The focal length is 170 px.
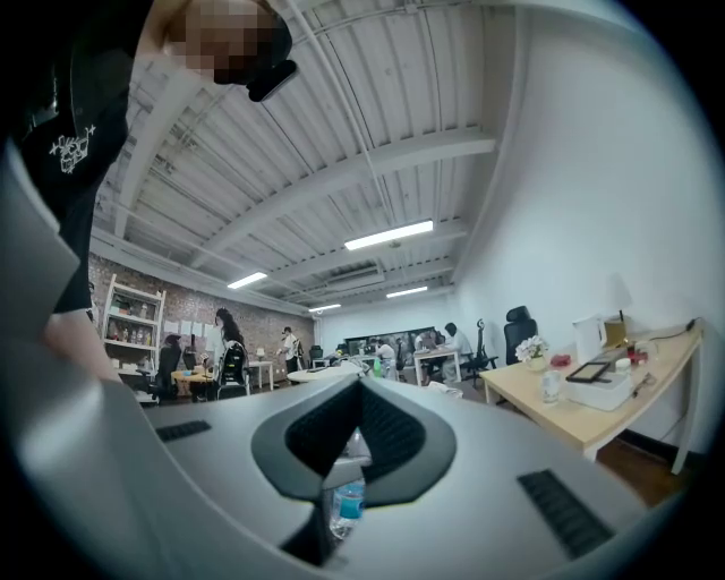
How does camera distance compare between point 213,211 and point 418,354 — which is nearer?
point 213,211

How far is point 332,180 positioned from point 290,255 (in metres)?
2.349

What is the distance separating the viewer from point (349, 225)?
2.923 meters

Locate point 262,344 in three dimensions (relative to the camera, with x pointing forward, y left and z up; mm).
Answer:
(4692, 3098, -1744)

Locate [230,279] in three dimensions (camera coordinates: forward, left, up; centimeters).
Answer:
(401.7, 363.2, 24.9)

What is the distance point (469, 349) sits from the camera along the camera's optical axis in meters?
2.788

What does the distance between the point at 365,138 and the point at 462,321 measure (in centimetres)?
490.3

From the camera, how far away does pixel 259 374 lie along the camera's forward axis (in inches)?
170.65

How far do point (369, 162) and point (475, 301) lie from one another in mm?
3549

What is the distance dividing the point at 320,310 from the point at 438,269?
12.606ft

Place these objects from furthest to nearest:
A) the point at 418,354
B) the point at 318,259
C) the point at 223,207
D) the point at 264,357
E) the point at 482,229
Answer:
the point at 264,357 → the point at 318,259 → the point at 418,354 → the point at 482,229 → the point at 223,207

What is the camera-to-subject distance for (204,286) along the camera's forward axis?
327.7cm

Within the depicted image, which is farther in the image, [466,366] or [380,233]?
[466,366]

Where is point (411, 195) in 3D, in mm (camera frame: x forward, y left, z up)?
(2372, -742, 1416)

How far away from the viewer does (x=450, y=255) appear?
4.487m

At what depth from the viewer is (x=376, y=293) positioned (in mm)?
5193

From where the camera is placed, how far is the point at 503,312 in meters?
2.293

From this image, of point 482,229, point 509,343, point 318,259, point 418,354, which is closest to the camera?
point 509,343

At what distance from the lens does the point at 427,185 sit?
2.192 metres

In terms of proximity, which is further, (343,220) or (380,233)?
(343,220)

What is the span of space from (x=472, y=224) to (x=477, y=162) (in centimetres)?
110.0

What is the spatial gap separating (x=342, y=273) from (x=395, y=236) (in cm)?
260.0

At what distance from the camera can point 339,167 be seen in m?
1.713
